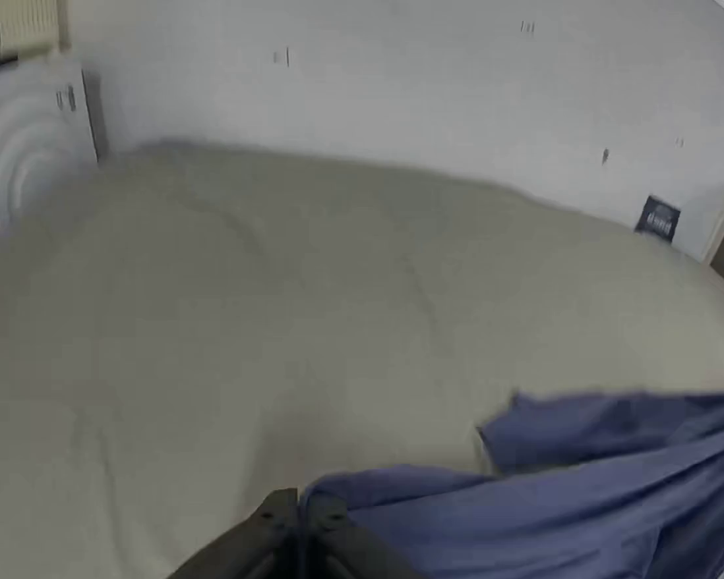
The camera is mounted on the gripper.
Input: Check: pixel (214, 287) nearer than 200 mm to camera?
Output: nope
Input: Check: pixel (518, 95) nearer than 400 mm to camera?
Output: nope
Input: Check: pixel (286, 405) nearer than 520 mm to camera?
Output: yep
Input: Check: pixel (244, 233) nearer than 400 mm to camera?
Output: nope
Input: Check: pixel (247, 473) nearer than 200 mm to camera?
Output: nope
